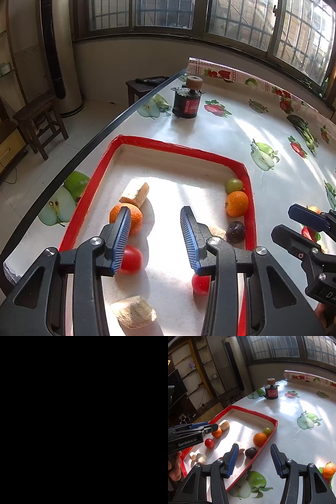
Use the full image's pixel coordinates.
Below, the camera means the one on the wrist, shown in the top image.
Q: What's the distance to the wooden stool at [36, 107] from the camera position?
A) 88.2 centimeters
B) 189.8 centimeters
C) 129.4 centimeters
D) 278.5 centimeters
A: A
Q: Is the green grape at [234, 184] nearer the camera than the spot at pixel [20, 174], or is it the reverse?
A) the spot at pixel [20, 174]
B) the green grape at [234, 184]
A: B
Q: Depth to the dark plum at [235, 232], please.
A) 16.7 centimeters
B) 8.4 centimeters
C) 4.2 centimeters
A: A
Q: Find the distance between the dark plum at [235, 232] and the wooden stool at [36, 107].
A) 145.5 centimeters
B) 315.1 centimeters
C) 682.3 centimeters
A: A
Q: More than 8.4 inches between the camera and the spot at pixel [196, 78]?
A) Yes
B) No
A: A
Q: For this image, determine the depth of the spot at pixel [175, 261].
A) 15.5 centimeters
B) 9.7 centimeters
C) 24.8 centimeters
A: A
